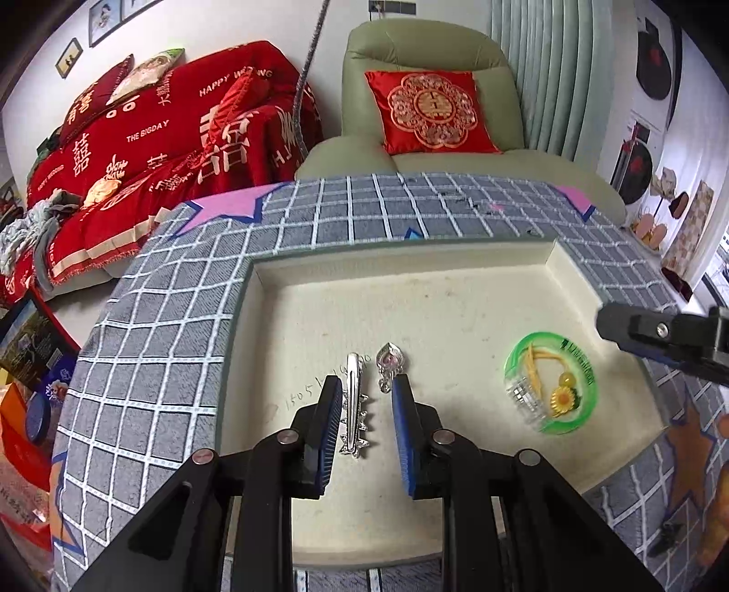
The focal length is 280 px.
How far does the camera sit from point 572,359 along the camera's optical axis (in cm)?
16.7

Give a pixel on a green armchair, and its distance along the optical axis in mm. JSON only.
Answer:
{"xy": [438, 114], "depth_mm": 740}

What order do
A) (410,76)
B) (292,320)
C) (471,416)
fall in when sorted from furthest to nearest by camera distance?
(410,76), (292,320), (471,416)

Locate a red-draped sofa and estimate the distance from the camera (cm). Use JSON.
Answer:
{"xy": [151, 150], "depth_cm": 94.5}

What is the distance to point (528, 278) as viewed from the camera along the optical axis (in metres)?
0.237

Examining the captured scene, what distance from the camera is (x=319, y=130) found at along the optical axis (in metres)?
1.187

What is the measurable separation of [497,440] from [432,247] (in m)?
0.155

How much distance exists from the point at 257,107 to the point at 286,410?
1038mm

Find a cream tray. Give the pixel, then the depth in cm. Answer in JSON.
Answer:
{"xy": [456, 292], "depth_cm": 22.6}

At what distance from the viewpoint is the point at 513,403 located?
0.522ft

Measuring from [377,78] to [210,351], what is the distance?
102.7 cm

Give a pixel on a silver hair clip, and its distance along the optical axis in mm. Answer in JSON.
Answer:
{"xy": [354, 401], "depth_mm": 159}

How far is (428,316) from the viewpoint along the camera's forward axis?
0.684 ft

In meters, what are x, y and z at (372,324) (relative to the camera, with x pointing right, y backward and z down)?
(0.004, -0.206, 0.009)

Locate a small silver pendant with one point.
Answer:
(390, 367)

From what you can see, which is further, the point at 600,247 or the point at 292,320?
the point at 600,247

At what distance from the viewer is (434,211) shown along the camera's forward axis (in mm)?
316

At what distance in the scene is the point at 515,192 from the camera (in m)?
0.370

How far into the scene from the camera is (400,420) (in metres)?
0.088

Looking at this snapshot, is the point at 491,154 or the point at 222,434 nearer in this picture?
the point at 222,434

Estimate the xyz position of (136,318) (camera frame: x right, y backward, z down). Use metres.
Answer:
(-0.237, -0.217, 0.007)

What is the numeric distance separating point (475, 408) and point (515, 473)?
0.346 feet
